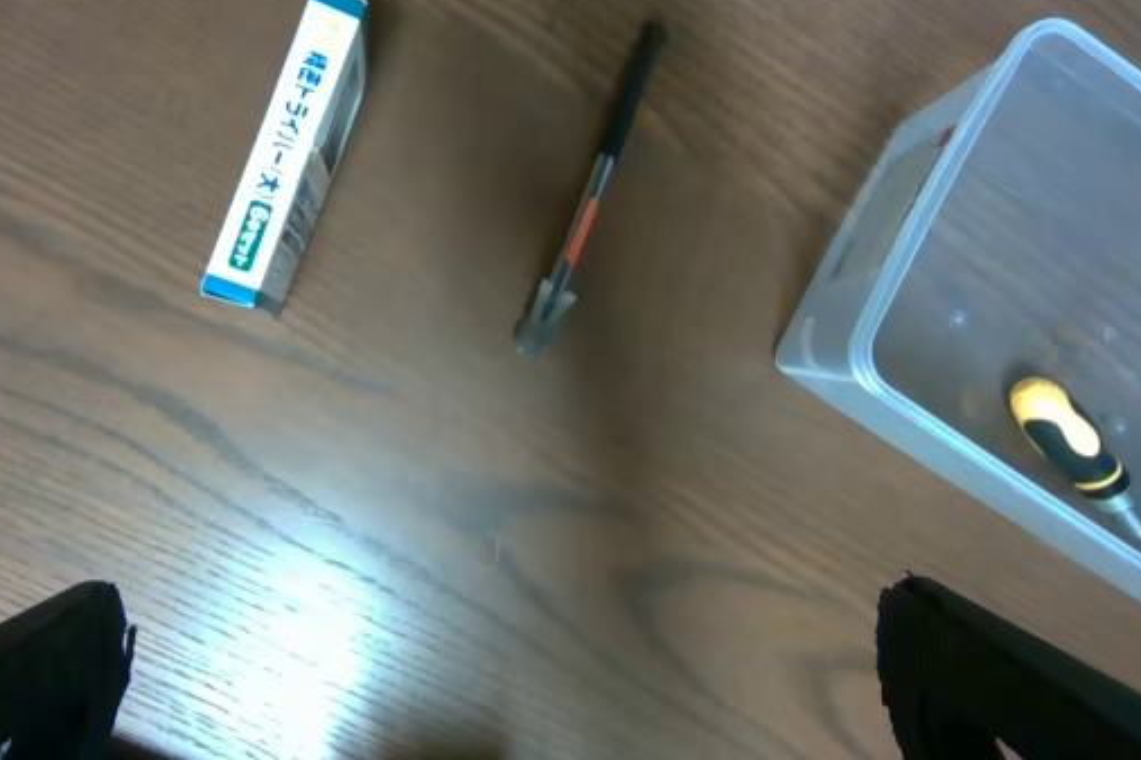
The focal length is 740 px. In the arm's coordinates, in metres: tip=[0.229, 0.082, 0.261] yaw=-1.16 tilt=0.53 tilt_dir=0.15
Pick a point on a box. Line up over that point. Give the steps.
Box: pixel (269, 228)
Going straight down, the gripper lands at: (435, 454)
Gap right in the picture ≈ -0.069 m
Gap up in the picture ≈ 0.093 m
Picture right, in the arm's axes = (cos(yaw), sin(yaw)) = (cos(-1.16), sin(-1.16)) = (0.399, -0.917)
Picture up, in the arm's axes = (-sin(yaw), cos(yaw)) = (0.917, 0.399)
Move = gap right × picture right + gap up × picture up = -0.069 × (0.399, -0.917) + 0.093 × (0.917, 0.399) = (0.058, 0.100) m
Goal = tip + move = (0.229, 0.082) + (0.058, 0.100) = (0.287, 0.182) m
Distance to move = √(0.058² + 0.100²) = 0.116 m
Already lined up (within 0.02 m)? 0.116 ≥ 0.02, so no
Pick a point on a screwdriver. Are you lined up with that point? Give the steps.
Screwdriver: pixel (1060, 429)
Going straight down, the gripper lands at: (435, 454)
Gap right in the picture ≈ 0.331 m
Gap up in the picture ≈ 0.016 m
Picture right, in the arm's axes = (cos(yaw), sin(yaw)) = (cos(-1.16), sin(-1.16)) = (0.399, -0.917)
Picture up, in the arm's axes = (-sin(yaw), cos(yaw)) = (0.917, 0.399)
Move = gap right × picture right + gap up × picture up = 0.331 × (0.399, -0.917) + 0.016 × (0.917, 0.399) = (0.147, -0.297) m
Goal = tip + move = (0.229, 0.082) + (0.147, -0.297) = (0.376, -0.215) m
Distance to move = √(0.147² + (-0.297)²) = 0.331 m
Lined up (within 0.02 m)? 0.331 ≥ 0.02, so no
